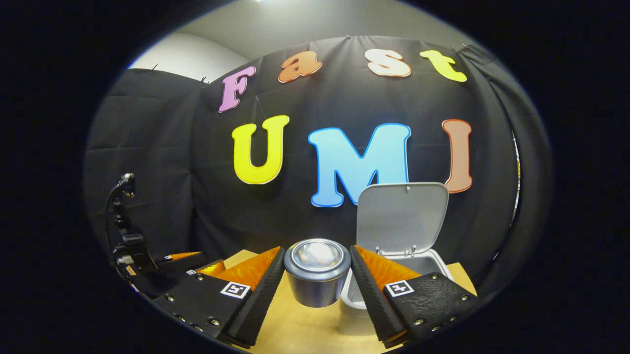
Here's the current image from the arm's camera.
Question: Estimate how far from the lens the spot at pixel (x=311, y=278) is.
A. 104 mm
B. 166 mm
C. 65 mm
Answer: A

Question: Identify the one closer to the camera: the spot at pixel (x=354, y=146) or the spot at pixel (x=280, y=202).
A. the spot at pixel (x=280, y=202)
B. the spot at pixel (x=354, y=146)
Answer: B

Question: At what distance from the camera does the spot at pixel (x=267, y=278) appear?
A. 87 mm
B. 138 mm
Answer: A

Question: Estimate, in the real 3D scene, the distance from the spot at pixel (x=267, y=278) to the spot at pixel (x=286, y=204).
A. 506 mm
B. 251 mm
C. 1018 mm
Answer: A

